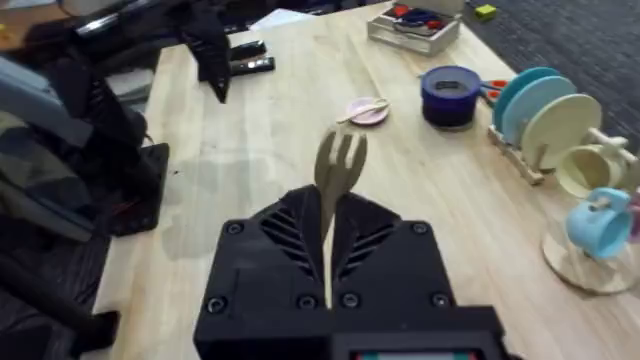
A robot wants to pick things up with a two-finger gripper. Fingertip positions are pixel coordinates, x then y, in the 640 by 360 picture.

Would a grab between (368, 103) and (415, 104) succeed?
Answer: No

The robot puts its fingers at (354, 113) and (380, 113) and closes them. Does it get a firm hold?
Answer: No

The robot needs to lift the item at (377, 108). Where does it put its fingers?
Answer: [[343, 112], [389, 116]]

